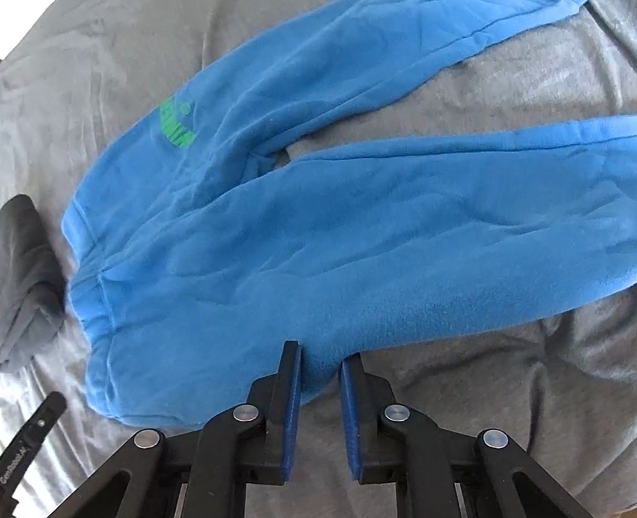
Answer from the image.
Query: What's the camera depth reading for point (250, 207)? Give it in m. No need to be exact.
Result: About 0.21 m
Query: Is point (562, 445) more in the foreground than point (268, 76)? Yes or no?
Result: Yes
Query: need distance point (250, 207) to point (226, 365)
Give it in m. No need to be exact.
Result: About 0.10 m
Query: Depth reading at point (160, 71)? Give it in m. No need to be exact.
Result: About 0.30 m
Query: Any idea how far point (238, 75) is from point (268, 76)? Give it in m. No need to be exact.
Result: About 0.04 m
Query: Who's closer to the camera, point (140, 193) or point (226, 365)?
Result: Point (226, 365)
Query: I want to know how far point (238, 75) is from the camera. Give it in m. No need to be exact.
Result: About 0.26 m
